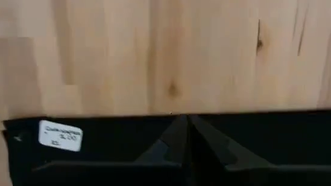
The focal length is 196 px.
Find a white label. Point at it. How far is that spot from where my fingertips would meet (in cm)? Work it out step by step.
Where the fingertips would meet: at (182, 123), depth ≈ 11.0 cm
White label: at (60, 135), depth ≈ 25.1 cm
Ahead = object depth - fingertip depth = 25.1 - 11.0 = 14.1 cm
Right of the fingertips ≈ -14.4 cm
Down from the fingertips ≈ 4.0 cm
Distance = √(ahead² + right² + down²) = √(14.1² + (-14.4)² + 4.0²) = 20.5 cm
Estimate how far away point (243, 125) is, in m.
0.256
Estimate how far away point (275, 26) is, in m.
0.224
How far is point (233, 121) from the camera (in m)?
0.254
